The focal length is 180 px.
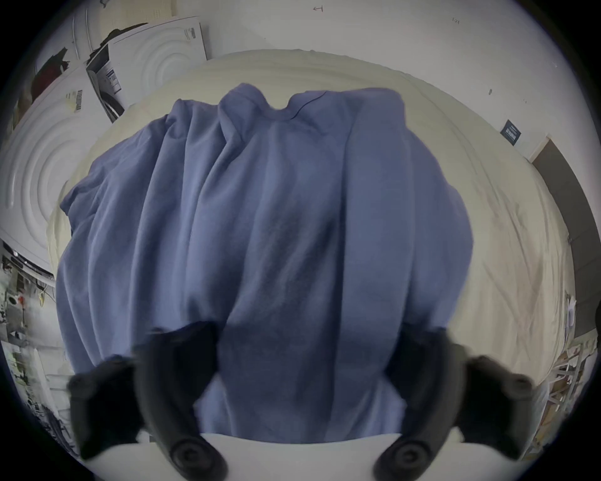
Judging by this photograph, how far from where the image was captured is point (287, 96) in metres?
0.24

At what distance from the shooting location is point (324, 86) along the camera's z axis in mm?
266

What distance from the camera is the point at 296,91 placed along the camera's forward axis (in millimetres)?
249

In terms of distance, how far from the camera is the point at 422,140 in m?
0.20

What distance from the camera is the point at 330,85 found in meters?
0.27

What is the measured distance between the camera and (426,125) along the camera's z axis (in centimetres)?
22.1
